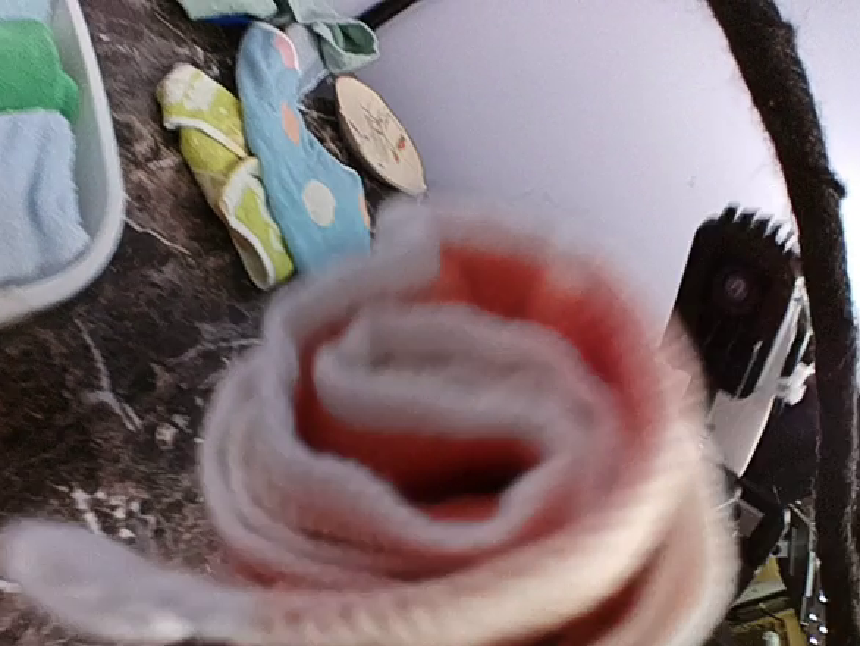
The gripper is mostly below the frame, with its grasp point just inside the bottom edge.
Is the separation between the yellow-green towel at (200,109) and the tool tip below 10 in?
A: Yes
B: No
B
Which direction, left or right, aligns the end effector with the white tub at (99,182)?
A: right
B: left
B
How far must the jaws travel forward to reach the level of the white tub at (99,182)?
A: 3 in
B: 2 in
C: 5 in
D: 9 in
C
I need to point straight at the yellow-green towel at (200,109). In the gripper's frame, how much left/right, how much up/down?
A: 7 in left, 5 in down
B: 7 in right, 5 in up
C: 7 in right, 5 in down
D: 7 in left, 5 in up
D
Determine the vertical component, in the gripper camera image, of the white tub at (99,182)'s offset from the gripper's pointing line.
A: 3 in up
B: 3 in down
A
